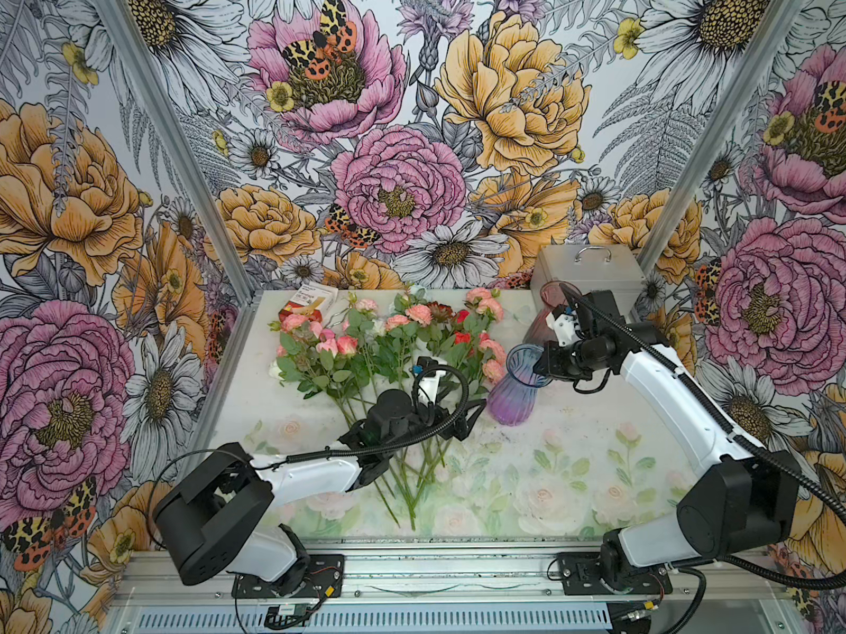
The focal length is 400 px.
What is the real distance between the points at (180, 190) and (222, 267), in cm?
24.6
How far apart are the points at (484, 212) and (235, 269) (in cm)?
73.7
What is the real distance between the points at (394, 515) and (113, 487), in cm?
52.3
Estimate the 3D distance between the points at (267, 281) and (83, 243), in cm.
59.1
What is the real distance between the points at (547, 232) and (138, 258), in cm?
97.4
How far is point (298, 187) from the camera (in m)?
1.01
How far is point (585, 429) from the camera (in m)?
0.95
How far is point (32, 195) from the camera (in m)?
0.58
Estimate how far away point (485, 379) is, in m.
1.01
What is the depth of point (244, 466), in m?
0.48
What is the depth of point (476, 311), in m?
1.14
